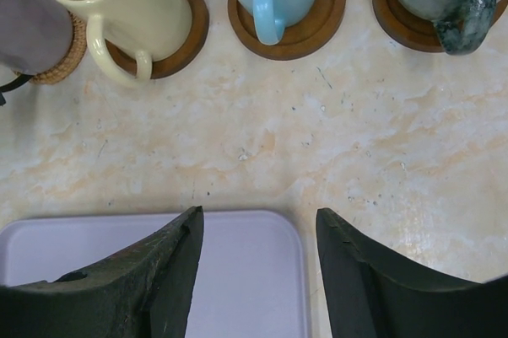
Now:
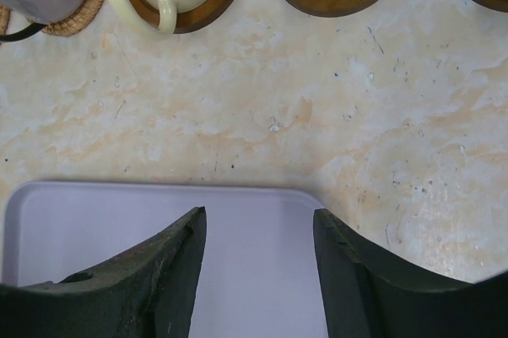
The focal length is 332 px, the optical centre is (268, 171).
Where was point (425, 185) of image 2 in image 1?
[376, 198]
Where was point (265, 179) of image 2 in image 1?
[238, 202]
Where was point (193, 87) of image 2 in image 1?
[169, 125]
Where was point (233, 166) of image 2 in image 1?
[208, 193]
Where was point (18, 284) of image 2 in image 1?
hidden
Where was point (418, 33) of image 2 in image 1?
[358, 71]
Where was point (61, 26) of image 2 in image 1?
[46, 75]
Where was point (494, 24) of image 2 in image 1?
[418, 62]
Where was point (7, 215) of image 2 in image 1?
out of view
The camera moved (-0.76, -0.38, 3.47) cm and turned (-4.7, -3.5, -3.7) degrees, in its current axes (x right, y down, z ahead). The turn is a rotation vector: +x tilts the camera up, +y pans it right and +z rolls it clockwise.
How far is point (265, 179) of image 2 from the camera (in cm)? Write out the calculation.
Match in image 1: (238, 202)
Lens distortion: small
Without the rotation = (238, 202) rotated by (4.7, 3.5, 3.7) degrees = (257, 173)
Disparity in x = 257 - 265 = -8 px, too small to triangulate
Depth: about 26.5 cm
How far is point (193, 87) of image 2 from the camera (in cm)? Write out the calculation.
Match in image 1: (169, 125)
Lens distortion: small
Without the rotation = (169, 125) rotated by (4.7, 3.5, 3.7) degrees = (193, 92)
Disparity in y = 92 - 87 = 5 px, too small to triangulate
Depth: about 28.3 cm
